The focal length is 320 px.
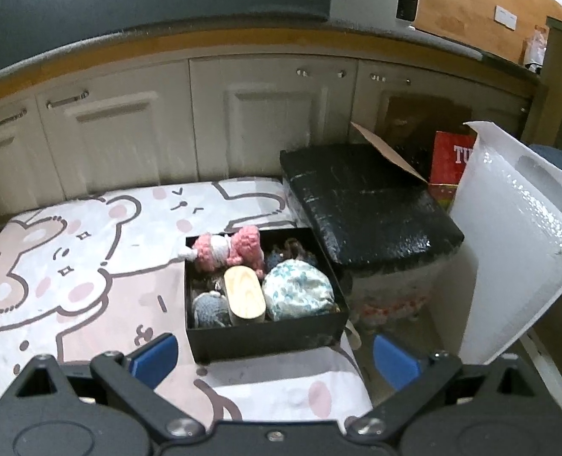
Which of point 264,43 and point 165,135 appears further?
point 165,135

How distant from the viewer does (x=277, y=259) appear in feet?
1.488

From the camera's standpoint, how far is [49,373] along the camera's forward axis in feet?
0.208

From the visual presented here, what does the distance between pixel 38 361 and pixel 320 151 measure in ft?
2.180

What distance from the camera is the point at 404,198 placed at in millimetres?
541

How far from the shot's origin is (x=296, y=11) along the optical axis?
1.609 ft

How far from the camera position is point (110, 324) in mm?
402

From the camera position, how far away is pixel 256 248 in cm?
43.5

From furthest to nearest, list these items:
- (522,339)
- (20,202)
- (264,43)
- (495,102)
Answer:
(495,102) → (20,202) → (264,43) → (522,339)

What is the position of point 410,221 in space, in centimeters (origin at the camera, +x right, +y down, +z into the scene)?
(21.4, -1.4, 49.6)

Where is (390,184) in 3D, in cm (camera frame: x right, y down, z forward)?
(20.6, -8.4, 57.2)

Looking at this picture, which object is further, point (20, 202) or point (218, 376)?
point (20, 202)

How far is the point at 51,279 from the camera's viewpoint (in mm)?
464

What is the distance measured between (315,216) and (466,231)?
0.296 metres

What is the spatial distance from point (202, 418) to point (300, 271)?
0.737ft

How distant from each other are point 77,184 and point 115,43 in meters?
0.357

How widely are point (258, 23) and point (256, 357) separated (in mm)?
557

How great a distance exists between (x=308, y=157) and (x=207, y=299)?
39.5cm

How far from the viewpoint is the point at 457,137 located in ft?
1.839

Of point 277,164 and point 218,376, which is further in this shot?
point 277,164

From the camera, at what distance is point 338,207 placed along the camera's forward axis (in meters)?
0.526

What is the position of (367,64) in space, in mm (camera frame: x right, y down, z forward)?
(186, -361, 613)

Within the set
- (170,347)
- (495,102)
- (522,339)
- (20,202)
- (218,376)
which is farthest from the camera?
(495,102)
